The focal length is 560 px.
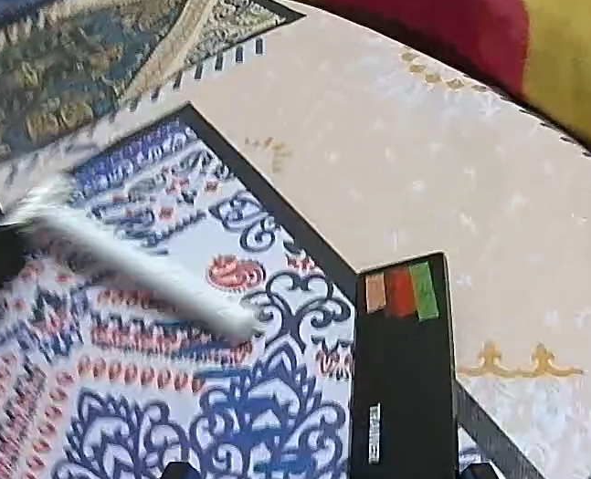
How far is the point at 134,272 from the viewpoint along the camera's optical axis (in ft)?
0.533

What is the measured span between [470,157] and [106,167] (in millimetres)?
130

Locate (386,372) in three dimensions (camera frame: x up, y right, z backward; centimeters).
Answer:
(-3.2, 2.2, -13.1)

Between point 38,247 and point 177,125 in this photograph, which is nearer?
point 38,247

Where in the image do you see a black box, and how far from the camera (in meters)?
[398,411], 0.123 meters

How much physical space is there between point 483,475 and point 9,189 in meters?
0.199

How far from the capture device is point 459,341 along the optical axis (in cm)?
13.8

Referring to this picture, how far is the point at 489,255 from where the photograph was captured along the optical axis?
0.507ft

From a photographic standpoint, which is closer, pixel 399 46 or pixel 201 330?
pixel 201 330

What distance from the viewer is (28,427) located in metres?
0.137

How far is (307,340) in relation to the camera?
0.474 feet

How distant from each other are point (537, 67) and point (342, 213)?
138mm

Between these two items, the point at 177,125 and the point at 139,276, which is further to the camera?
the point at 177,125

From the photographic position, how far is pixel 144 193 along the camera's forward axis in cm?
19.0

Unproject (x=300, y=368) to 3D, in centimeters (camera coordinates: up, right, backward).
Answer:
(-3.2, 0.1, -13.9)

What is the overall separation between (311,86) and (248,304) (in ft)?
0.340

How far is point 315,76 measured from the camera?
8.77 inches

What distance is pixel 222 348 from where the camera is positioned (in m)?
0.146
